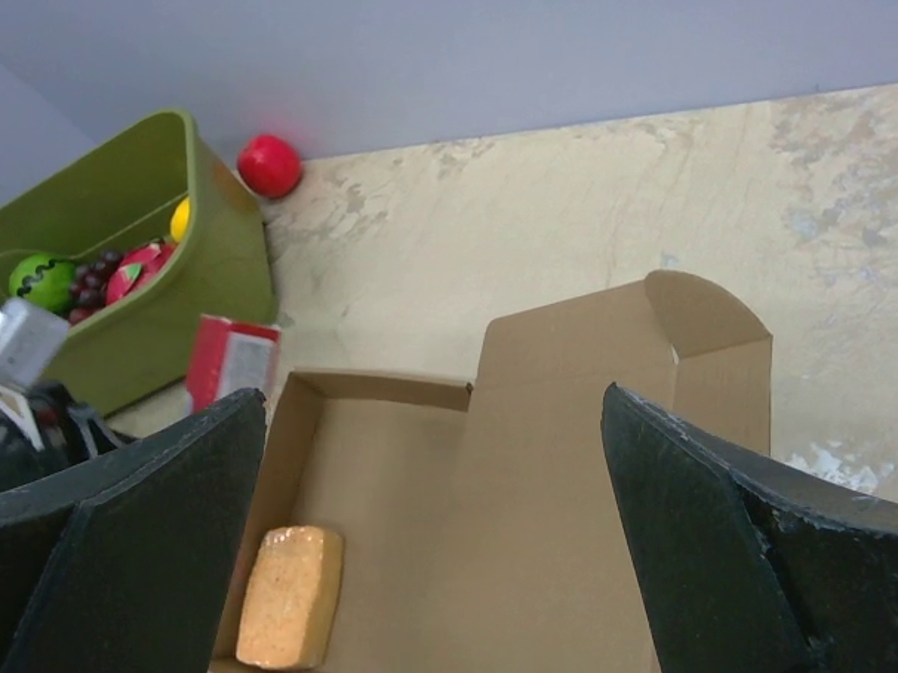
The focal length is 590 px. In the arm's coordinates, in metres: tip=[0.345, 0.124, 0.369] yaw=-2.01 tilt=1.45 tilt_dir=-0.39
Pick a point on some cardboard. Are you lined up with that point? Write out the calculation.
Cardboard: pixel (469, 498)
Where the gripper would land if lowered straight down: (588, 554)
Gap right in the image ≈ -0.085 m
Gap up in the image ≈ 0.053 m
Image right, in the arm's axes = (cos(yaw), sin(yaw)) = (cos(-2.01), sin(-2.01)) = (-0.425, -0.905)
Image up, in the arm's axes = (-sin(yaw), cos(yaw)) = (0.905, -0.425)
Move = gap right * image right + gap up * image up = -0.085 * (-0.425, -0.905) + 0.053 * (0.905, -0.425) = (0.084, 0.054) m
Goal = tip + move = (0.345, 0.124) + (0.084, 0.054) = (0.429, 0.178) m
Distance to move = sqrt(0.084^2 + 0.054^2) = 0.100 m
Lined up (within 0.02 m)? 0.100 >= 0.02, so no
